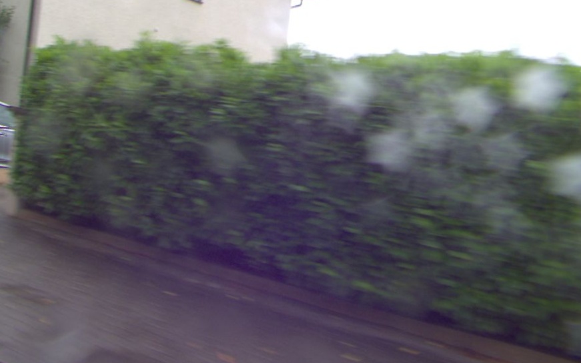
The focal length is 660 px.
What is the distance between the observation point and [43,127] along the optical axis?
7083mm

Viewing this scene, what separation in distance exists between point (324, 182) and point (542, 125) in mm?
1683

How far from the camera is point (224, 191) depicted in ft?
19.2

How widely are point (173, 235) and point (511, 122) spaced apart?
10.3ft

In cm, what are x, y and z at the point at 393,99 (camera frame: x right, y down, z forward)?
(79, -62, 506)

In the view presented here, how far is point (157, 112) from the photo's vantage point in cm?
616

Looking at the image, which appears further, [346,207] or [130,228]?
[130,228]

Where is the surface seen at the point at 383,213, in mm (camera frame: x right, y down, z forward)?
(703, 232, 5002)

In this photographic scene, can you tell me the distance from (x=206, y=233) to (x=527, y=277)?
2701 millimetres

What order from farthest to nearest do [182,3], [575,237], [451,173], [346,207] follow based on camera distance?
1. [182,3]
2. [346,207]
3. [451,173]
4. [575,237]

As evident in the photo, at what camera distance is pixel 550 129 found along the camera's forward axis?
450 cm

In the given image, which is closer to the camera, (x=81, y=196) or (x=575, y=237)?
(x=575, y=237)

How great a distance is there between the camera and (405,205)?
4963 mm

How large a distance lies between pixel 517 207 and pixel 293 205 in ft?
5.88

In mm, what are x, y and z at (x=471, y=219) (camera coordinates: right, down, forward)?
(1296, 260, 4732)

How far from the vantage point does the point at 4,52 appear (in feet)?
53.0

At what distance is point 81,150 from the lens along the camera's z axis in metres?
6.67

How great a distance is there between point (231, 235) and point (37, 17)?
39.4ft

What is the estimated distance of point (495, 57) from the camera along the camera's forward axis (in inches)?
207

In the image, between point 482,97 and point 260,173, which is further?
point 260,173

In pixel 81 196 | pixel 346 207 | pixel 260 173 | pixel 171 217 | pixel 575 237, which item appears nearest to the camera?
pixel 575 237

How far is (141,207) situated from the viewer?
6374 mm

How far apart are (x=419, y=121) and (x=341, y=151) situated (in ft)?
2.12
